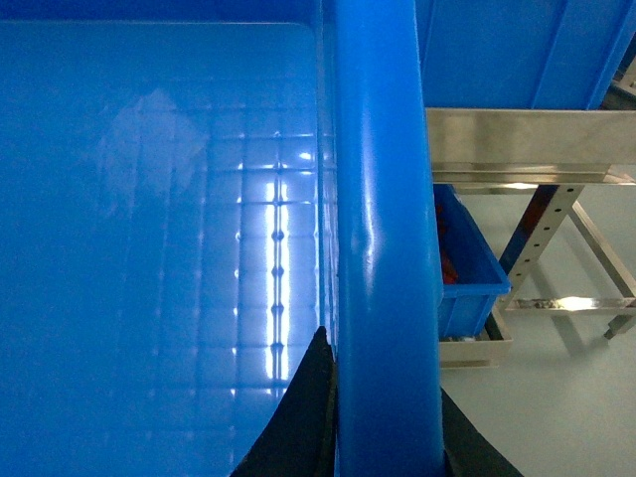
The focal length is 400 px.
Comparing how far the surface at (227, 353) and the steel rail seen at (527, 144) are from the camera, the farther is the steel rail seen at (527, 144).
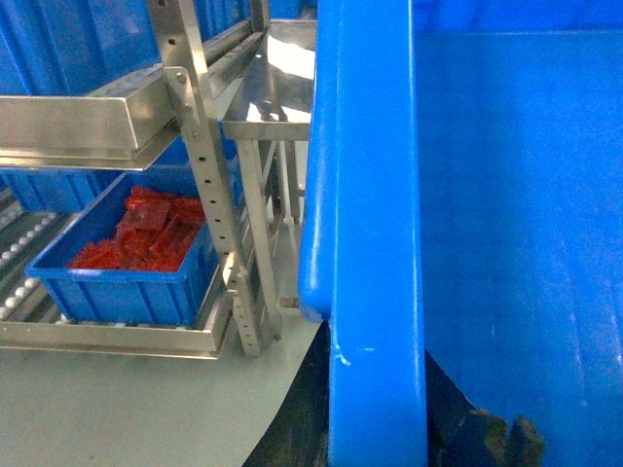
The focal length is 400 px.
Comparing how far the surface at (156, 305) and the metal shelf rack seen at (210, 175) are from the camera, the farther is the surface at (156, 305).
